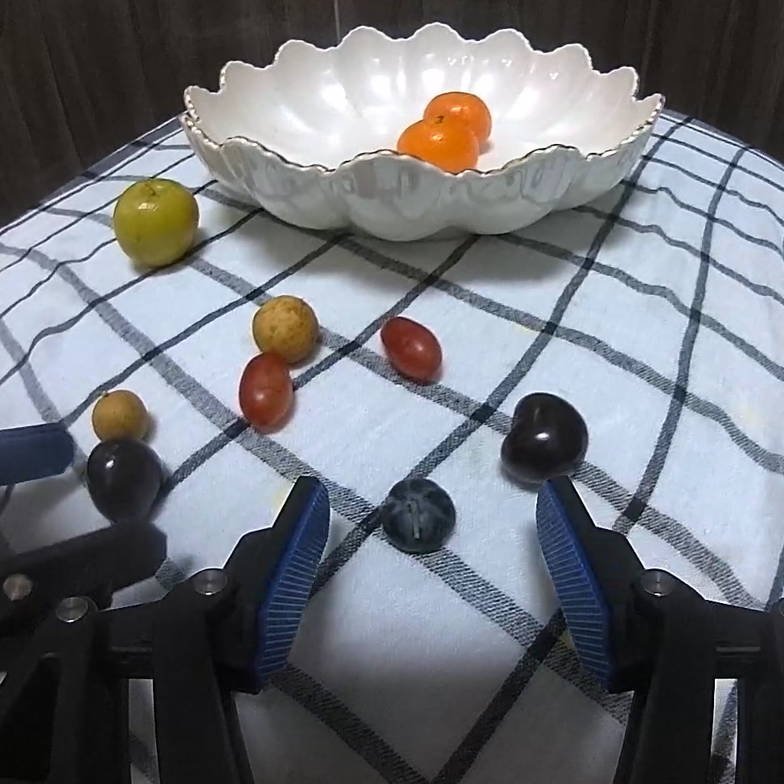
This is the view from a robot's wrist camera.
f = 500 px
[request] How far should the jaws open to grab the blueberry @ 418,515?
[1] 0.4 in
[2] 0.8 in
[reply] 2
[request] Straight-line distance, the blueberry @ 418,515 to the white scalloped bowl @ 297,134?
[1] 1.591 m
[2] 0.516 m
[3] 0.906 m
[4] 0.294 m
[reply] 4
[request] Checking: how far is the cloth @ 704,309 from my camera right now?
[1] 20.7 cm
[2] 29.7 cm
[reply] 1
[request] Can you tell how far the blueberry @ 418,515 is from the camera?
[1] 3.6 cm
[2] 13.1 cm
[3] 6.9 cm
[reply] 2
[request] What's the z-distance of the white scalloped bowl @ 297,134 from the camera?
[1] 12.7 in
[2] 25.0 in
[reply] 1
